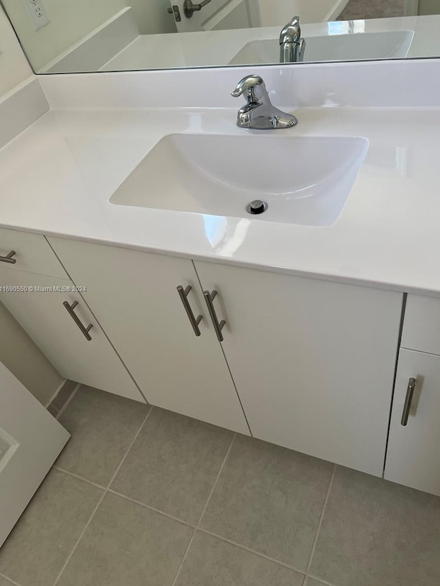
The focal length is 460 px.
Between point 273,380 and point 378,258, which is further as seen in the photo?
point 273,380

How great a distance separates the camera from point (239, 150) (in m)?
1.10

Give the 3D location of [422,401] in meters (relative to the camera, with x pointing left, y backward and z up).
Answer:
(-0.39, -0.88, -0.21)

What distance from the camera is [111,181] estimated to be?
3.44 ft

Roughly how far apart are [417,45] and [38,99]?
1059mm

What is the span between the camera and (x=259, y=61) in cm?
112

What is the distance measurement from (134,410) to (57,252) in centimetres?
81

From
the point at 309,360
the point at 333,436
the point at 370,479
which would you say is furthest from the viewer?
the point at 370,479

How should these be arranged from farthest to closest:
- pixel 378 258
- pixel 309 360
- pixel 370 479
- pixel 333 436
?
pixel 370 479 → pixel 333 436 → pixel 309 360 → pixel 378 258

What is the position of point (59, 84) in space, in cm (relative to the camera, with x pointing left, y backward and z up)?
(48, -136, 62)

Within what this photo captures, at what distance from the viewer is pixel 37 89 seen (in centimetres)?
138

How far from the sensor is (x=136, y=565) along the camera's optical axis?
130 centimetres

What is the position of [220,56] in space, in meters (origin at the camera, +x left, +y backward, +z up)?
(0.00, -1.16, 0.60)

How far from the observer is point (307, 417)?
3.66 feet

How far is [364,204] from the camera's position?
0.81 meters

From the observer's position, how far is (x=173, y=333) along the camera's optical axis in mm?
1090

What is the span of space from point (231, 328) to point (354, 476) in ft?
2.30

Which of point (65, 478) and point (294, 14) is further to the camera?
point (65, 478)

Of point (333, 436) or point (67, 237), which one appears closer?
point (67, 237)

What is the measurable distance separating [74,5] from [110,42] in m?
0.15

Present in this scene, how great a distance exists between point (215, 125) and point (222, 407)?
0.75m

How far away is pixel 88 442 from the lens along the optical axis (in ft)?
5.27

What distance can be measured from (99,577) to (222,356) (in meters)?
0.77
